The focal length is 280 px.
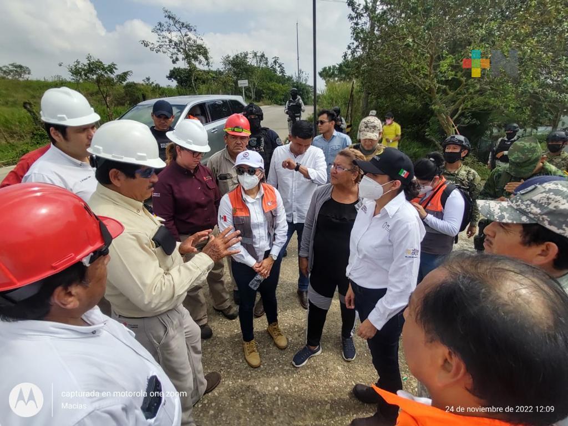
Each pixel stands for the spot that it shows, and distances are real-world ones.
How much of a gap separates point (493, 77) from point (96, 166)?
396 inches

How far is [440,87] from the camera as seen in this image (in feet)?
30.9

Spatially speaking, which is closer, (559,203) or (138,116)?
(559,203)

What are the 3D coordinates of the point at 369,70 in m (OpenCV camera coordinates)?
(3.01, -5.04, 10.05)

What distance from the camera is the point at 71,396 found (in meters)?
0.75

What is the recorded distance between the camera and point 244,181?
2355mm

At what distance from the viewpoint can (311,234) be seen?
8.25ft

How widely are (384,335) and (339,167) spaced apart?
4.19 feet

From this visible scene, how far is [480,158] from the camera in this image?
11.6 m

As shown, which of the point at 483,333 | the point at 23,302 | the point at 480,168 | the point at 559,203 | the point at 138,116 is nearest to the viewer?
the point at 483,333

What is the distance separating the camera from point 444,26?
25.5ft

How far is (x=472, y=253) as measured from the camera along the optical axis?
863mm

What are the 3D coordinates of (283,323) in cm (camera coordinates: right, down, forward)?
(-1, 123, 315)

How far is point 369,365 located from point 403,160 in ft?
6.39

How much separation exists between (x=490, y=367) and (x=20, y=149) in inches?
683

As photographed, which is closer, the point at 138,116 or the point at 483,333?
the point at 483,333

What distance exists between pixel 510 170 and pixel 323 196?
2249mm

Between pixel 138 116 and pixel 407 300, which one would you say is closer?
pixel 407 300

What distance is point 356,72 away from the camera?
10.6m

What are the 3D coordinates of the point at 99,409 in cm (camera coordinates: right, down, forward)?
(-51, 54, 78)

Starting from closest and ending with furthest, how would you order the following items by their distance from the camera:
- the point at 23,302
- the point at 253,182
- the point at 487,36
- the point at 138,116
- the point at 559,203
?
the point at 23,302 → the point at 559,203 → the point at 253,182 → the point at 138,116 → the point at 487,36

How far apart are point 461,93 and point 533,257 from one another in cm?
1061

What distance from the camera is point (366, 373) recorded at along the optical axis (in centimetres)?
257
